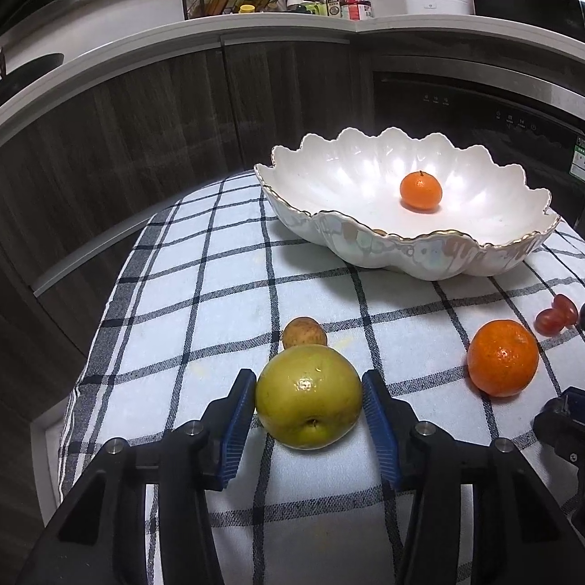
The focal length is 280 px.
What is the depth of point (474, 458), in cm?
6.3
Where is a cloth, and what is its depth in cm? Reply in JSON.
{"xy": [215, 277], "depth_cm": 22.2}
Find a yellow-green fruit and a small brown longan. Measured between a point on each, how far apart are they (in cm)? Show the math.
Yellow-green fruit: pixel (308, 397), depth ~ 10.0 cm
Small brown longan: pixel (303, 330), depth ~ 15.2 cm
Difference across the image ~ 2.1 cm
Depth difference = 15.2 - 10.0 = 5.2 cm
Total distance = sqrt(difference across the image**2 + depth difference**2) = sqrt(2.1**2 + 5.2**2) = 5.6 cm
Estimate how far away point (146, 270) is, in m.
0.24
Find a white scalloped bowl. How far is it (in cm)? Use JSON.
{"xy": [335, 191], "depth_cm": 30.0}
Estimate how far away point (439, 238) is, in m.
0.13
